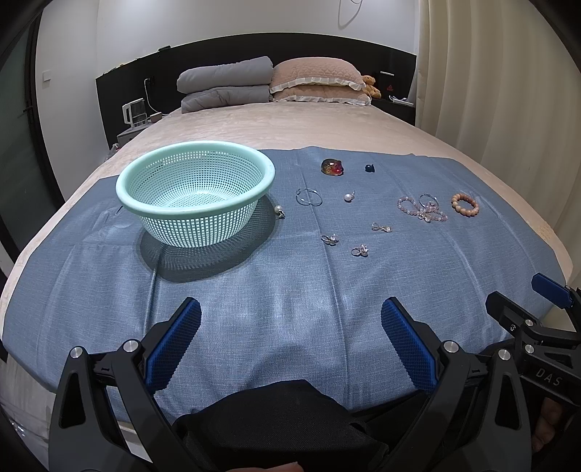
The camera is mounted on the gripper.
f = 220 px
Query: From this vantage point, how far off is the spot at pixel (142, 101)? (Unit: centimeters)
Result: 124.5
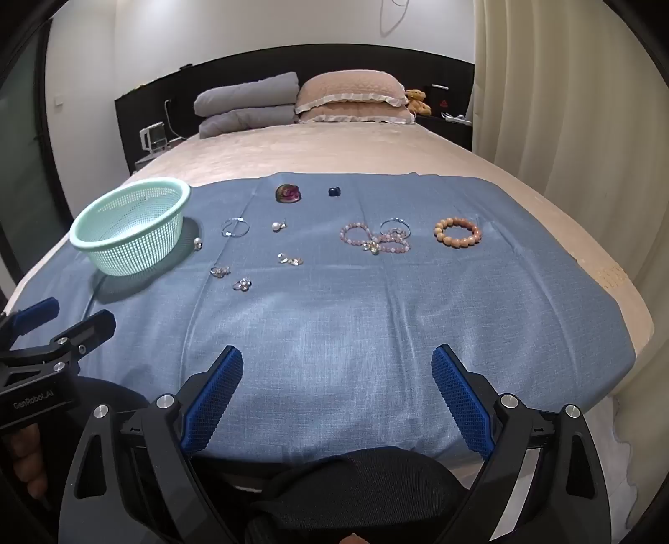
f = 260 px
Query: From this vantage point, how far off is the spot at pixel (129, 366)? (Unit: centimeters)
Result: 17.9
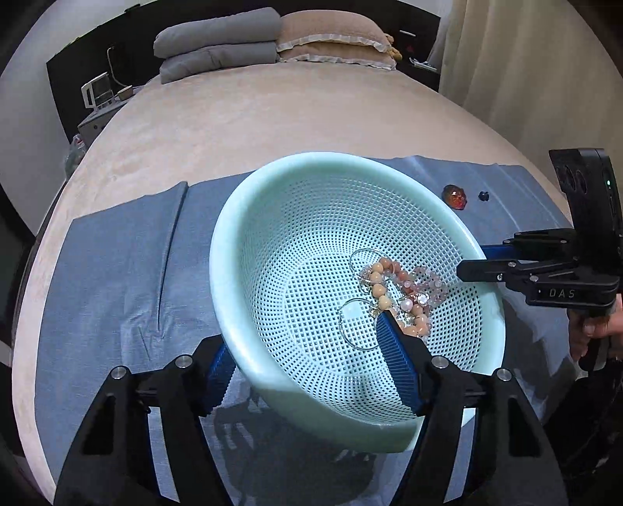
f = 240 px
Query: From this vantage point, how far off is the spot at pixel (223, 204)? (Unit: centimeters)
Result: 28.6
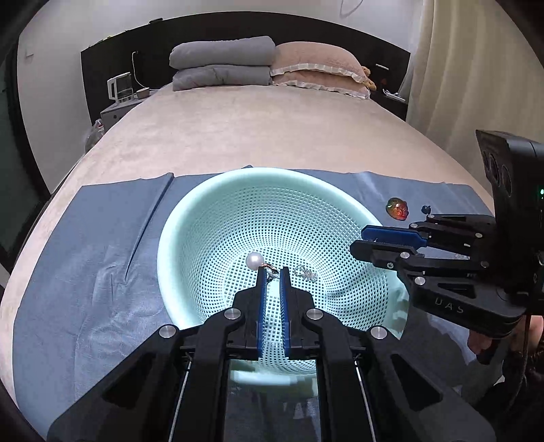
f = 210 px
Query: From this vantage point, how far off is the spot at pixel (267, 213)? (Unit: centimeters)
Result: 23.3
